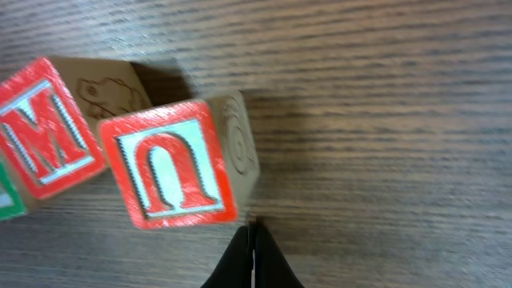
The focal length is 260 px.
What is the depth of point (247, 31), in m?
0.080
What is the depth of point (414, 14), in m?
0.070
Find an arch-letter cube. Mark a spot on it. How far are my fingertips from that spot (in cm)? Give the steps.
Where the fingertips would meet: at (252, 238), depth ≈ 9.5 cm
Arch-letter cube: at (180, 151), depth ≈ 6.1 cm
Ahead = object depth - fingertip depth = 6.1 - 9.5 = -3.4 cm
Right of the fingertips ≈ -1.7 cm
Down from the fingertips ≈ -3.3 cm
Straight-line distance = √(ahead² + right² + down²) = √((-3.4)² + (-1.7)² + (-3.3)²) = 5.0 cm
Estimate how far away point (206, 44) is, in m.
0.083
